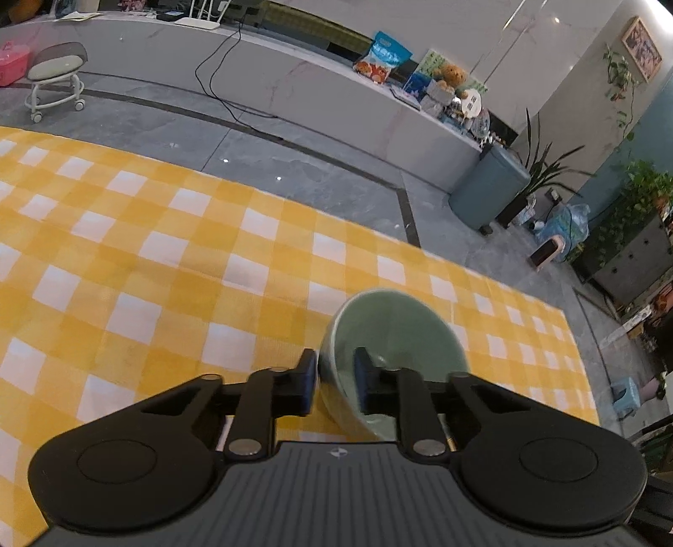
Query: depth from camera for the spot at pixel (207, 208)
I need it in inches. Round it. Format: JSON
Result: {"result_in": 9}
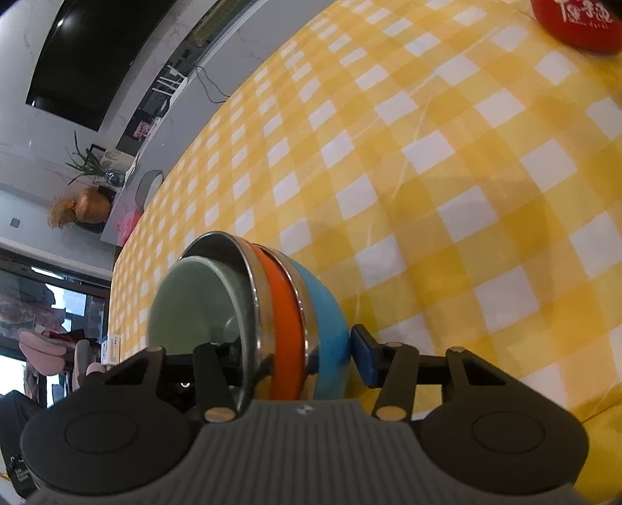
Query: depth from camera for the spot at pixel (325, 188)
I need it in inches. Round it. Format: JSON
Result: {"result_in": 9}
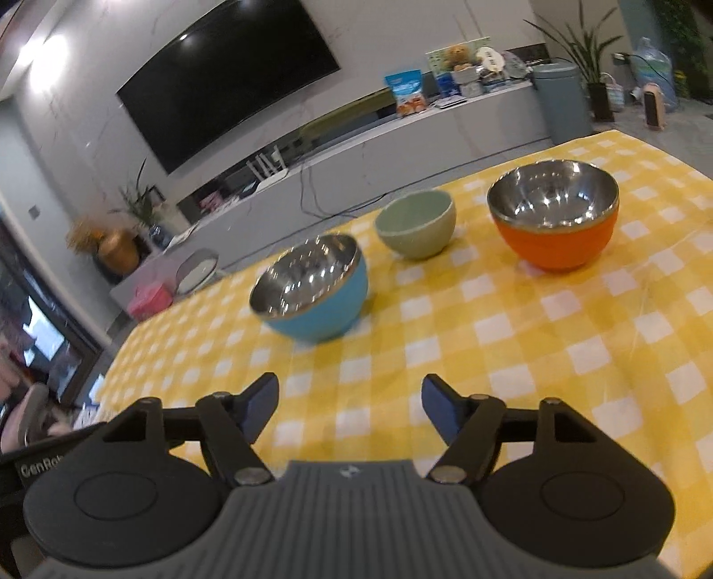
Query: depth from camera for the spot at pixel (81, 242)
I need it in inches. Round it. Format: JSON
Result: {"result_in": 71}
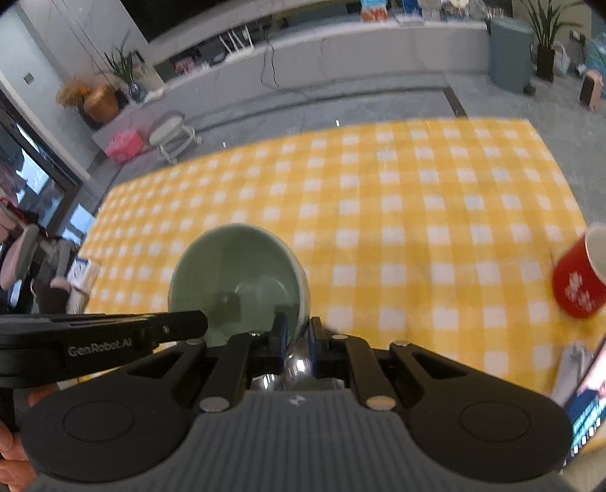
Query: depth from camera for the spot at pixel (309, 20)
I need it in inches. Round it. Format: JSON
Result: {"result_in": 50}
